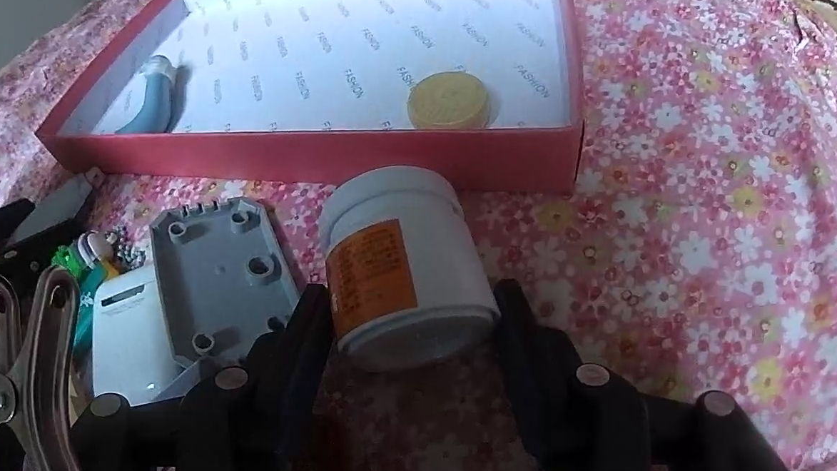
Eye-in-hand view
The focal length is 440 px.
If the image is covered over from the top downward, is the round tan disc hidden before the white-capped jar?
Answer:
yes
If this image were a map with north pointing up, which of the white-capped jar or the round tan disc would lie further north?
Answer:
the round tan disc
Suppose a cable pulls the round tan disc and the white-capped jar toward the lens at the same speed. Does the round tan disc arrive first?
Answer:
no
